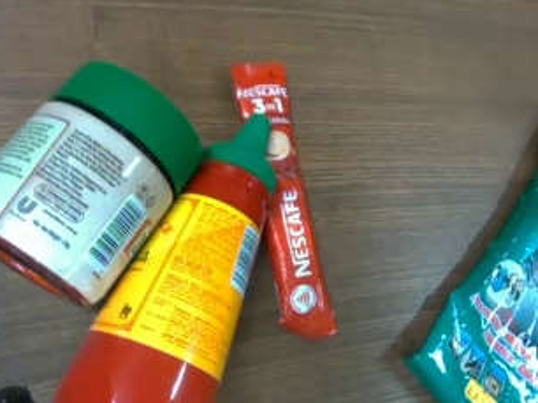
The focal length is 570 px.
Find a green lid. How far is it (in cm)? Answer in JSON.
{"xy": [101, 88], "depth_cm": 22.3}
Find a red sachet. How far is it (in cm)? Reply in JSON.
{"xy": [257, 76], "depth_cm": 31.6}
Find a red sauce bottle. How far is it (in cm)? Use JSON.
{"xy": [136, 396], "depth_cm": 21.0}
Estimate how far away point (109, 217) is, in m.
0.215
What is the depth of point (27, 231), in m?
0.199
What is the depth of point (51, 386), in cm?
25.1
